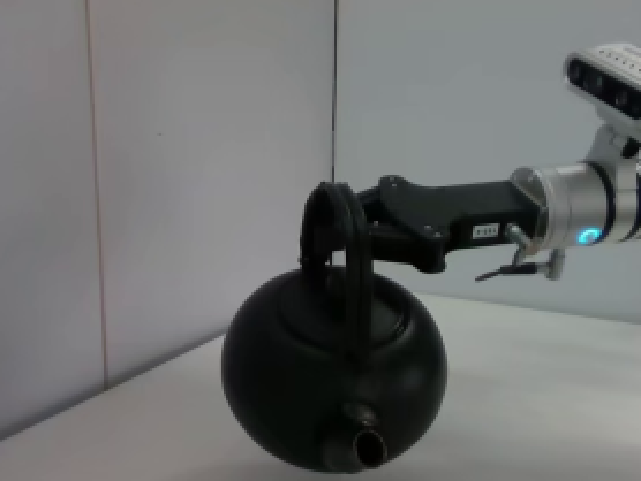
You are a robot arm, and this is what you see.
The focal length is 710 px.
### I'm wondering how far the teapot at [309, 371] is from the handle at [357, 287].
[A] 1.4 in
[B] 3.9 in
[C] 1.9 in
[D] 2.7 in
C

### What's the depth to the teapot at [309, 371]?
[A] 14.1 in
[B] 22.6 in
A

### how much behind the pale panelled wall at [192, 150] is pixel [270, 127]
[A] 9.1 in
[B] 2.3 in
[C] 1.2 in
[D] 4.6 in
D

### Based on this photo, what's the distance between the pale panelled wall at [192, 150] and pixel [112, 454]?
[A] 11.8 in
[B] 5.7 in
A

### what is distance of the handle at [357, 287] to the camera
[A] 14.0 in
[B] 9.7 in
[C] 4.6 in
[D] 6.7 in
A

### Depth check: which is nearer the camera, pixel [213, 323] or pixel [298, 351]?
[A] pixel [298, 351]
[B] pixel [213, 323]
A

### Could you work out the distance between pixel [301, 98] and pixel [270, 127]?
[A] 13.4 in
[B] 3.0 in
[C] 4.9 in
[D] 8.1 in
B

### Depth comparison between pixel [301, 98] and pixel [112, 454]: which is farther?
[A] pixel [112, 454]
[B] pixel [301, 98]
B

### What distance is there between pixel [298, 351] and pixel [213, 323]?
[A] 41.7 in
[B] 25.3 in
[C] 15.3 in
C

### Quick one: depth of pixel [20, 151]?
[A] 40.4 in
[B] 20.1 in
B

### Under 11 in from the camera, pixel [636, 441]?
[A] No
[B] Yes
A

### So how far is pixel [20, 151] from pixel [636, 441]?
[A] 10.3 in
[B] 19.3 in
B

